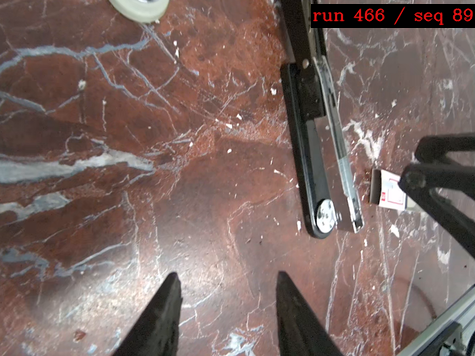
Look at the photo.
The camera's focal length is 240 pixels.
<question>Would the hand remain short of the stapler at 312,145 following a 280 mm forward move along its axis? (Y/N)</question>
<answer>N</answer>
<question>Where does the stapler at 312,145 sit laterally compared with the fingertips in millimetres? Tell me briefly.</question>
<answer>78 mm right to line up with the stapler at 312,145.</answer>
